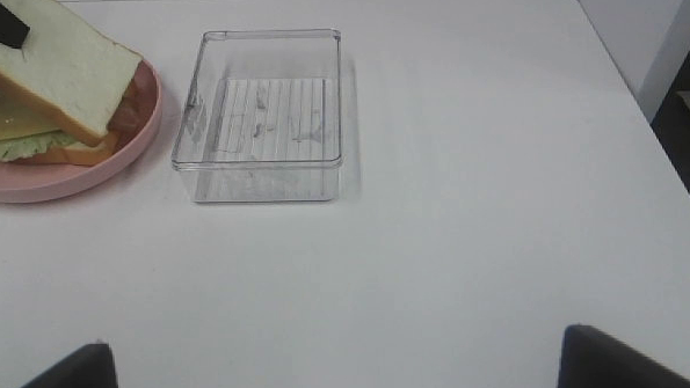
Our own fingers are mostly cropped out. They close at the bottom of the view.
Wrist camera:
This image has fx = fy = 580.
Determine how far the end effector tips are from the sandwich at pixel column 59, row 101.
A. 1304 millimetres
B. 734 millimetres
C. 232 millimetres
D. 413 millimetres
D. 413 millimetres
